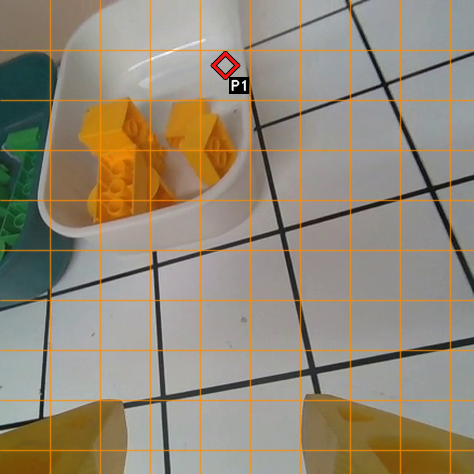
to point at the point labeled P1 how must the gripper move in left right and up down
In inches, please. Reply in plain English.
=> Approximately 0.7 in right and 2.4 in up.
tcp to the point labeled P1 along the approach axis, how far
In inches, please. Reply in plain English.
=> About 14.3 in, forward only.
